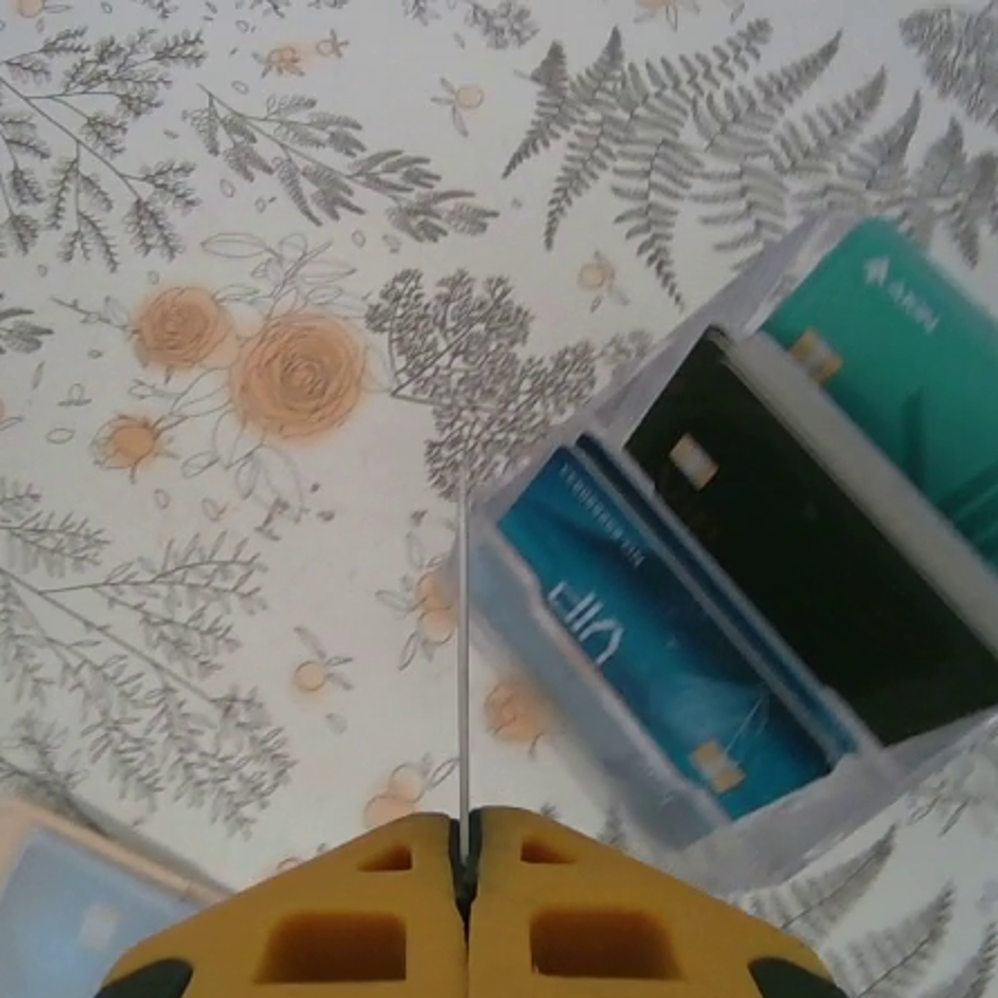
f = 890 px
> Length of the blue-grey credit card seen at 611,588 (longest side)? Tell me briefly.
It's about 8.6 cm long.
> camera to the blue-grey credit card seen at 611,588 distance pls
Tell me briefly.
It's 19.4 cm away.
